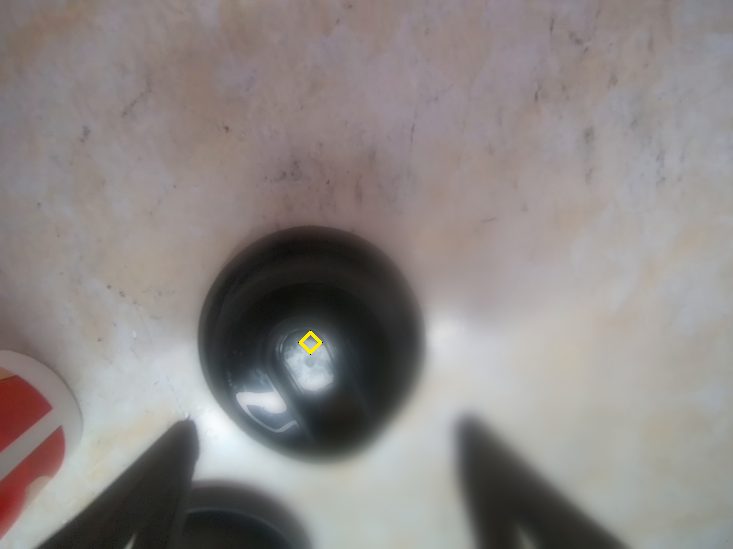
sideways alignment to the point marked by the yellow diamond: left by 5 mm
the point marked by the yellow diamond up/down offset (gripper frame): up by 18 mm
